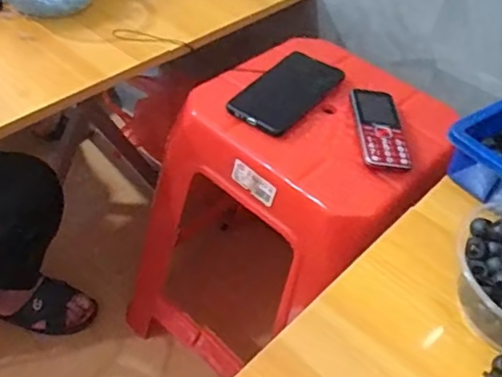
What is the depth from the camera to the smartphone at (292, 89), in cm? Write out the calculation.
Edges: (248, 124), (323, 62)
Actual span across the line of sight ≈ 11.7 cm
Span in the image = √((323 − 248)² + (124 − 62)²) = 97 px
Focal length ≈ 570 px
Depth = focal length × actual span ÷ span in the image = 570 × 11.7 ÷ 97 = 68.8 cm
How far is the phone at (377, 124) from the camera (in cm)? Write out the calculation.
Edges: (370, 90), (388, 169)
Actual span across the line of sight ≈ 9.1 cm
Span in the image = √((388 − 370)² + (169 − 90)²) = 81 px
Depth = focal length × actual span ÷ span in the image = 570 × 9.1 ÷ 81 = 64.0 cm
